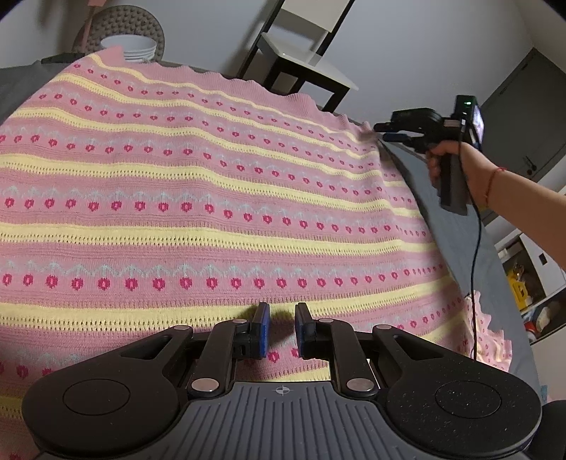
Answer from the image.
Find the distance between the spot at (365, 50) and the sweater at (197, 198). [centimeters]
Answer: 174.4
Can you tell how far the sweater at (197, 198) is from the camera, in centimeters?
Answer: 18.2
Which is closer to where the photo was taken from, the spot at (416, 439) or the spot at (427, 324)?
Answer: spot at (416, 439)
Using depth, how far is the spot at (416, 439) from the spot at (175, 215), in centimeters?
Answer: 17.0
What depth would a depth sensor at the camera report for the spot at (92, 138), in centimeters?
Answer: 16.3
Is the spot at (365, 50) less than 200 cm out from the lens? Answer yes or no.
Answer: yes
In this photo, does the spot at (144, 252) lie less than 7 cm from the point the shot was taken from? Answer yes or no.
Answer: no
In three-dimensional space, how far apart are the spot at (427, 324) and the spot at (144, 252), in centimeters?
Answer: 25.3
